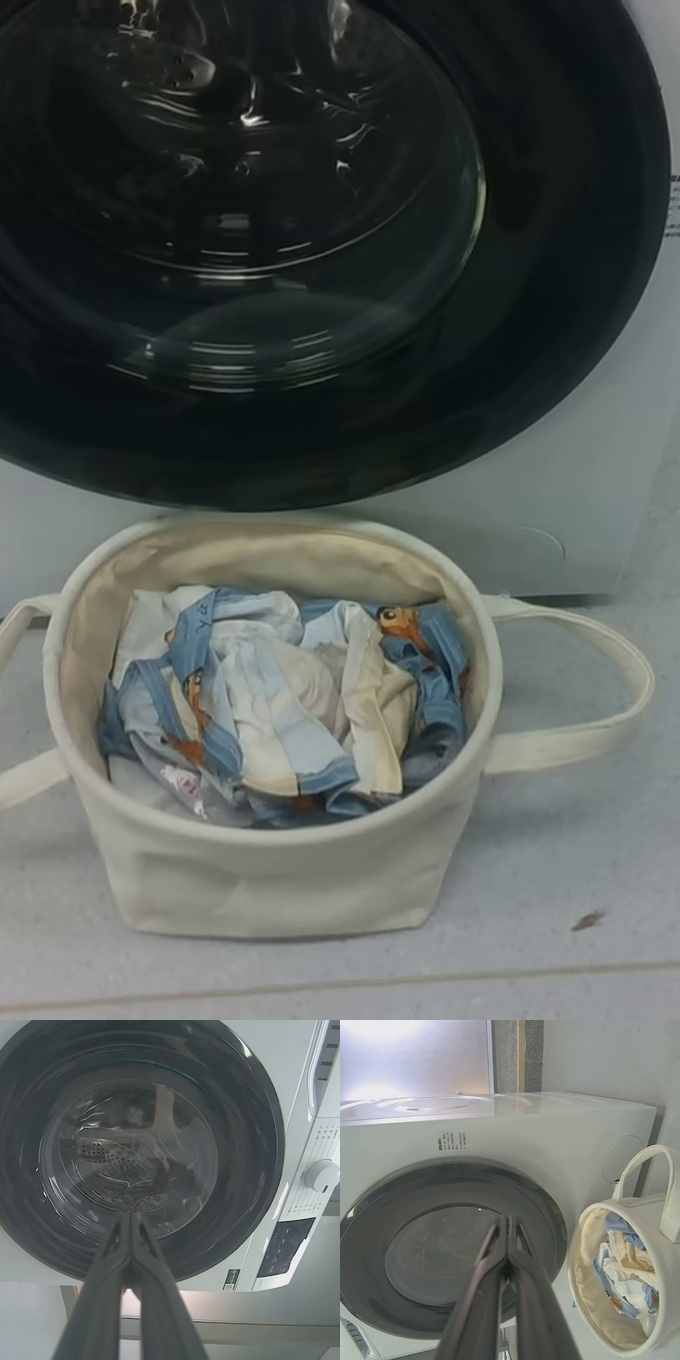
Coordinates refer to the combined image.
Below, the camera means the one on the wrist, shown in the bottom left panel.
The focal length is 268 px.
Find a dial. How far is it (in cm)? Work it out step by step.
Location: (322, 1175)
Edges: (314, 1190), (332, 1161)
Apparent span = √((332 − 314)² + (1190 − 1161)²) = 34 px
Physical span ≈ 5.6 cm
Distance = focal length × physical span / apparent span = 268 × 5.6 / 34 = 44.1 cm
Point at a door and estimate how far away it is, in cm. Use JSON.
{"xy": [8, 1163], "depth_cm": 42.8}
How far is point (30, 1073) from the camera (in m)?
0.36
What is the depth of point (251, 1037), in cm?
33.7
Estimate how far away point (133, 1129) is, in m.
0.45
